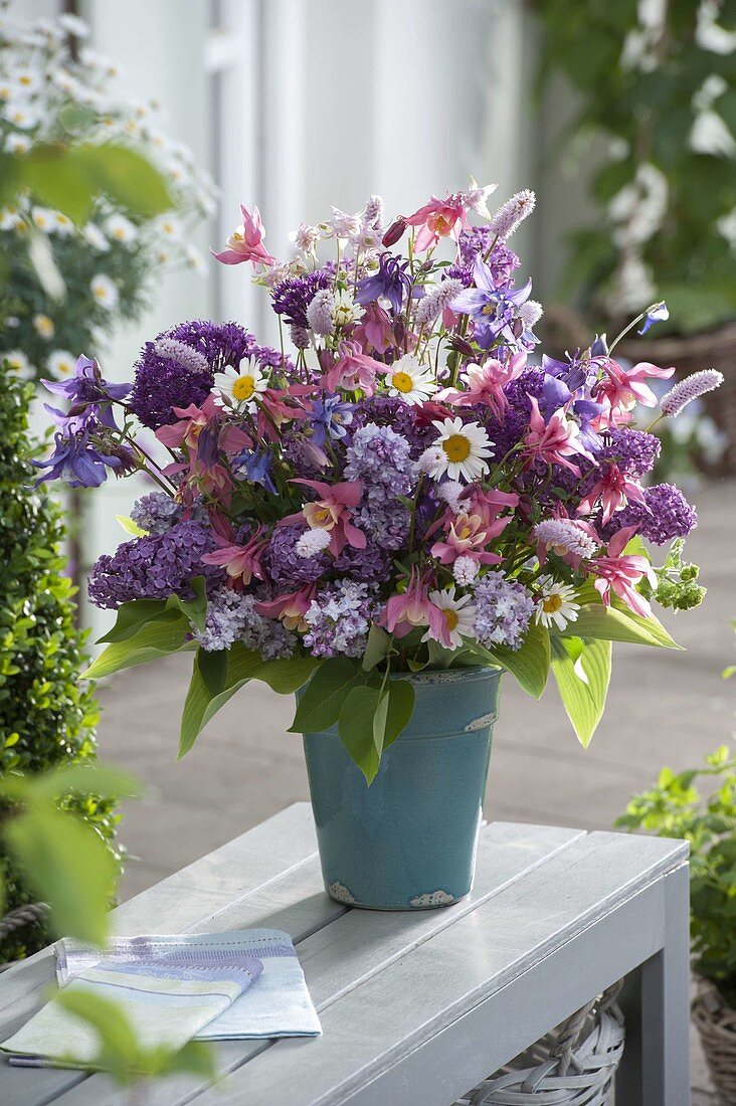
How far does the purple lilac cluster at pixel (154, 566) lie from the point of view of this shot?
Around 1.691 m.

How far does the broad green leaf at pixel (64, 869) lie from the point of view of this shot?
Around 0.916 m.

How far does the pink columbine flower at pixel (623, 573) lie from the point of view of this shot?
Around 1.709 m.

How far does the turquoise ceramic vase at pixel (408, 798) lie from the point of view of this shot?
Around 1.766 m.

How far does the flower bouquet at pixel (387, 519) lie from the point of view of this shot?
Around 1.666 m.

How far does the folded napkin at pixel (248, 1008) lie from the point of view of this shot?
Around 1.639 m.

